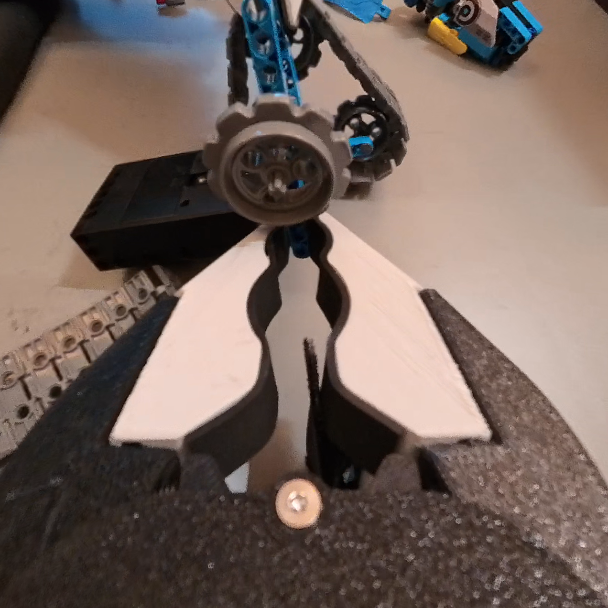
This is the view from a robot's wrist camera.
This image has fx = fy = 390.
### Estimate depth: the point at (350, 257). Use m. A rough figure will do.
0.11

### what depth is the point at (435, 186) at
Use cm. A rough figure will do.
23

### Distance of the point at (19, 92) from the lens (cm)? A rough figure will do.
25

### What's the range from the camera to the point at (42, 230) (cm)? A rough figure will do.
21

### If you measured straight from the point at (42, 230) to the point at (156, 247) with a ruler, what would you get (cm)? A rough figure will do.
9

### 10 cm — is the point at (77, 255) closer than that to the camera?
Nope.

